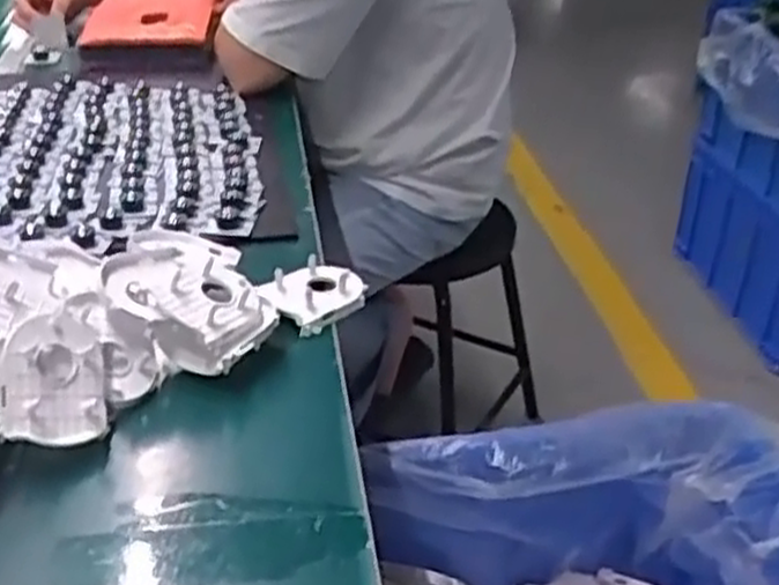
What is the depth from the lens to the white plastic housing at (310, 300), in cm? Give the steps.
Edges: (290, 319), (349, 268)
True size across the view ≈ 6.0 cm
Size in the image = √((349 - 290)² + (319 - 268)²) = 78 px
Focal length ≈ 930 px
Distance from the camera = focal length × true size / size in the image = 930 × 6.0 / 78 = 71.5 cm
